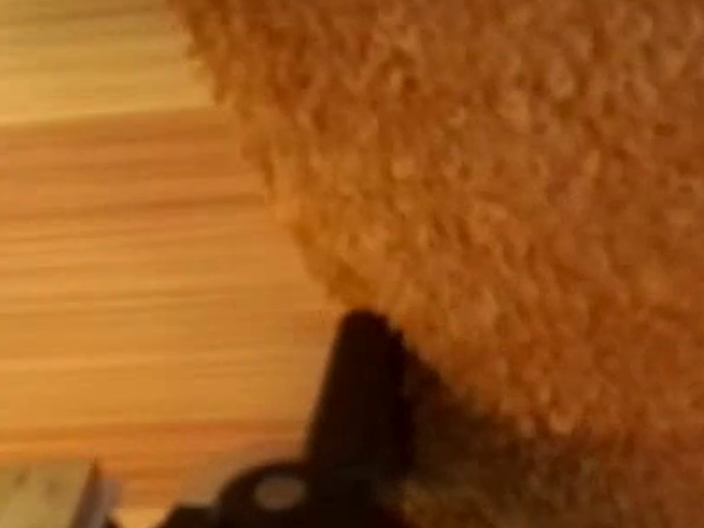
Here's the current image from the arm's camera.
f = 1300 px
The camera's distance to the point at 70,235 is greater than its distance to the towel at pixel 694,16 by 1.7 inches.
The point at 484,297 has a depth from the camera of 6.1 inches.
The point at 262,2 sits 5.9 inches from the camera.
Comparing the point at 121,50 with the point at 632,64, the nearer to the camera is the point at 632,64.
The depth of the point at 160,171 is 6.6 inches.
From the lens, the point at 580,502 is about 6.6 inches away.
